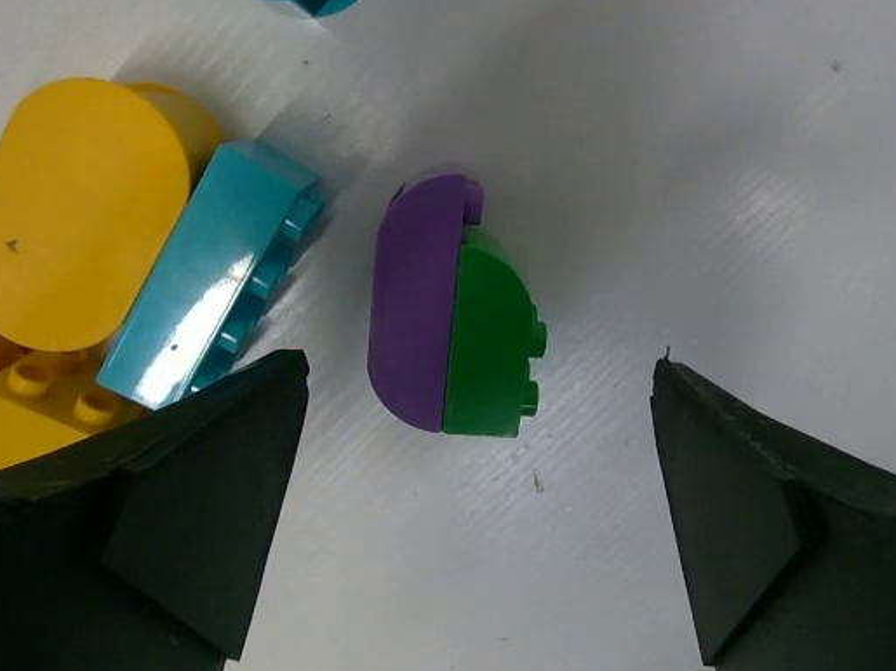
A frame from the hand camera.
Tell me: right or left, which direction moves the gripper away from the teal brick @ column 218, row 291?
Right
Where the teal brick @ column 218, row 291 currently is, that's where the purple-and-green brick @ column 453, row 327 should go; what's the move in the camera's left/right, up/down and forward/back directions? I need it in meters.
Left by 0.052 m, then up by 0.008 m, then back by 0.007 m
